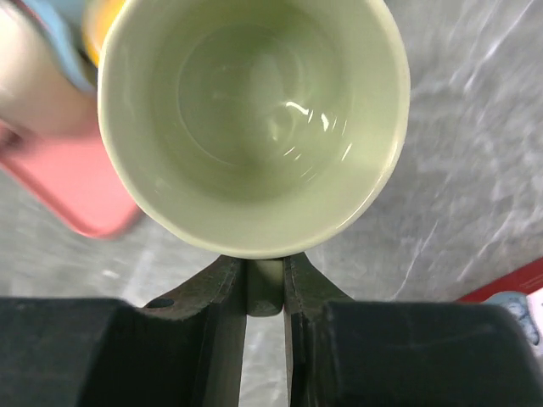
1. I want to know how far the point at x=282, y=238 is from the camera.
Options: 2.4 centimeters | 10.8 centimeters | 5.1 centimeters
10.8 centimeters
2. How far is the pale green mug seen at x=254, y=119 away from the point at x=505, y=244?
Options: 98.9 centimeters | 64.6 centimeters | 27.6 centimeters | 42.2 centimeters
27.6 centimeters
3. Work out how far the pale green mug seen at x=254, y=119 is from the camera's viewpoint.
Options: 15.6 centimeters | 8.4 centimeters | 28.9 centimeters
15.6 centimeters
4. Find the distance between the point at x=461, y=80 and the camera.
Options: 10.0 centimeters | 14.7 centimeters | 31.4 centimeters | 21.4 centimeters
31.4 centimeters
5. At what distance from the camera does the point at x=332, y=279 appear?
Options: 6.7 centimeters | 30.5 centimeters | 14.3 centimeters
30.5 centimeters
6. Report the depth value at the point at x=515, y=23.
Options: 31.6 centimeters | 20.4 centimeters
31.6 centimeters
7. Of the point at x=505, y=244 and the point at x=208, y=317, which is a longer way from the camera?
Options: the point at x=505, y=244 | the point at x=208, y=317
the point at x=505, y=244
8. Is the point at x=187, y=263 less than 24 centimeters from the camera?
Options: Yes | No
No
